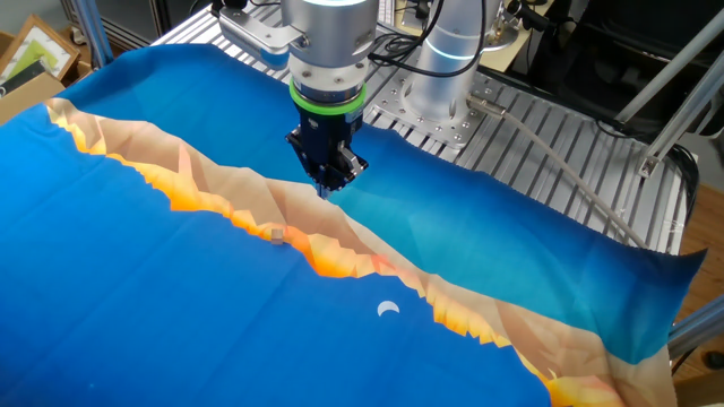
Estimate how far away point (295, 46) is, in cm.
51.7
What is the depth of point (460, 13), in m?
0.94
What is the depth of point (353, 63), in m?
0.53
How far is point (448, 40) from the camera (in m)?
0.99
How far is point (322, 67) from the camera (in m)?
0.52
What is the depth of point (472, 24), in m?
0.95
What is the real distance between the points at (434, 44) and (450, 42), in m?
0.04
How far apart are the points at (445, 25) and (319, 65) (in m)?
0.54
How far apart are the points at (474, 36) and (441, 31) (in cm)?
6.3
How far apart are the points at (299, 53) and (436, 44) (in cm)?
56.5
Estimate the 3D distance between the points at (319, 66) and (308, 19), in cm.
5.1
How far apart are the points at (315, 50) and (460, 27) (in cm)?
54.2
